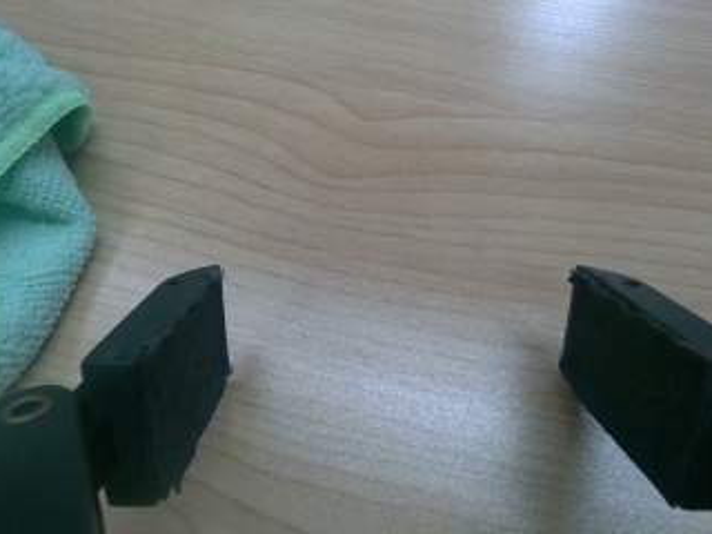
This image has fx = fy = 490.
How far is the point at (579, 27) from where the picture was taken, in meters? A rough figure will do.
0.17 m.
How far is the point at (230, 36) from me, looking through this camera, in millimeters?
Approximately 174 mm.
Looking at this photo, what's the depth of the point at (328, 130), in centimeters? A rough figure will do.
About 15 cm.
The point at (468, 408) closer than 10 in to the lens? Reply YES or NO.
YES
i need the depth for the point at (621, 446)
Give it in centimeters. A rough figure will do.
Around 8 cm.
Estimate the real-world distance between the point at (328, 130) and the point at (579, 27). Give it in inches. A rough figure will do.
Best guess: 4 in.
